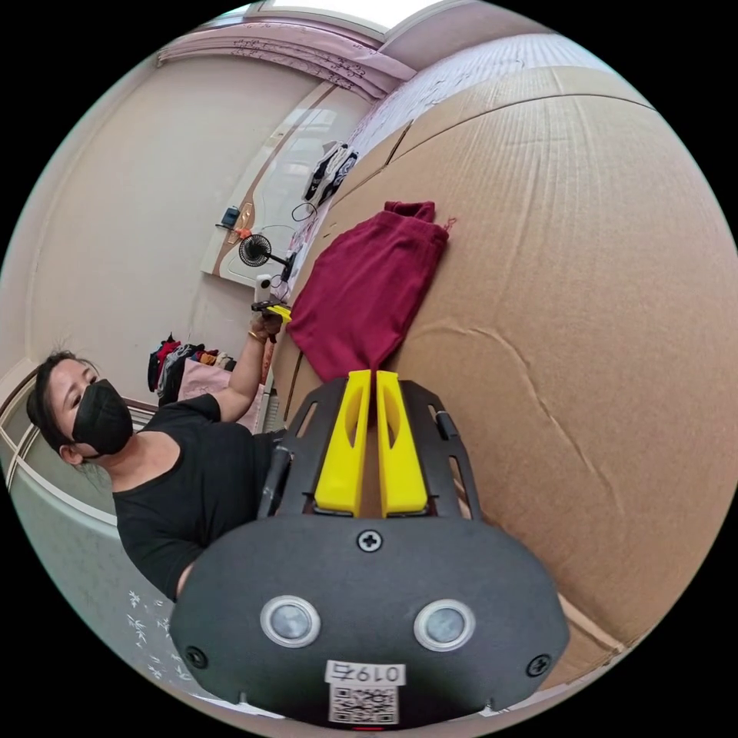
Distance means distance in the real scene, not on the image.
Pixel (470, 314) and pixel (347, 345) sit about 24 centimetres from each other.
Looking at pixel (213, 488) and pixel (229, 283), the one further back is pixel (229, 283).
The z-distance from the camera to pixel (470, 314) is 22 centimetres.
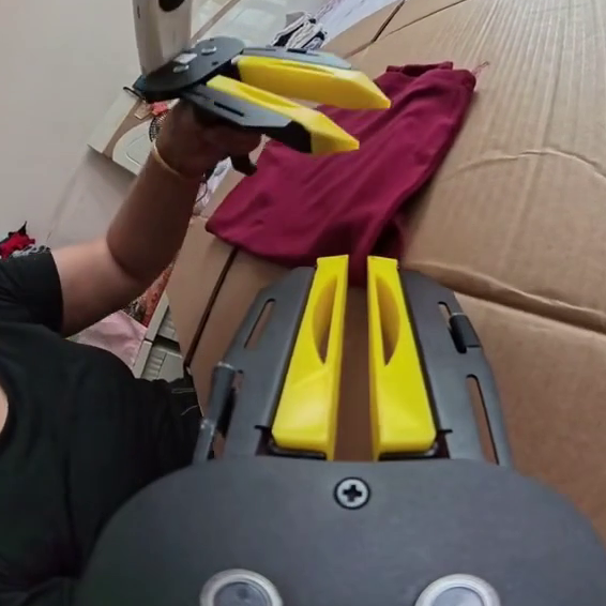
Pixel (385, 6) and pixel (308, 203) sit about 108 centimetres from each other.
Looking at pixel (433, 223) and pixel (205, 213), the one further back is pixel (205, 213).
The z-distance from the camera to pixel (603, 311) is 13 centimetres.
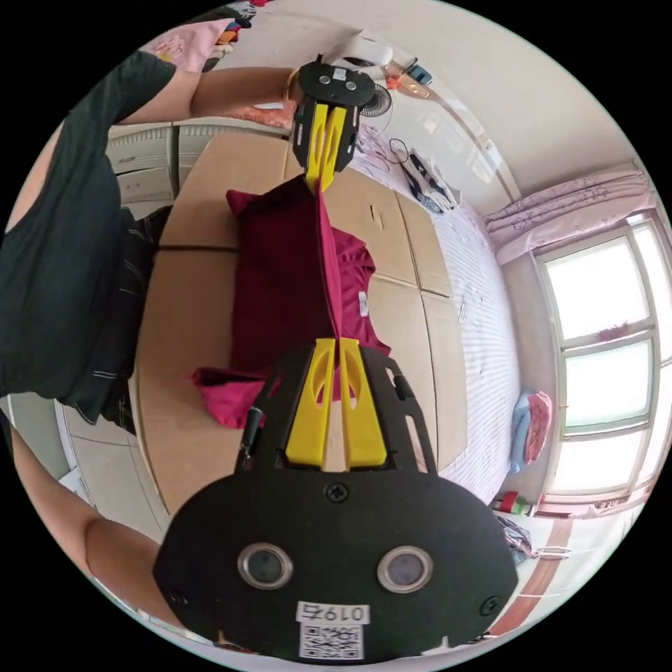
Pixel (492, 272) and pixel (506, 399) sit about 155 centimetres from each other.
Looking at pixel (208, 221) and pixel (500, 423), the one further back is pixel (500, 423).
The z-distance from the camera to pixel (492, 272) is 194 centimetres.
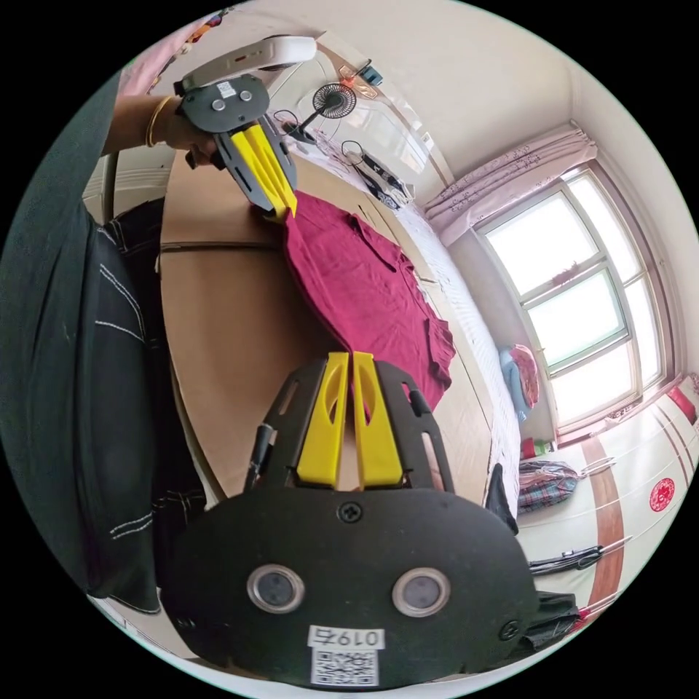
Pixel (319, 328) and pixel (485, 282) sit about 353 centimetres from each other.
Looking at pixel (485, 282) and pixel (319, 328), the one further back is pixel (485, 282).
The z-distance from the camera to pixel (453, 258) is 296 centimetres.
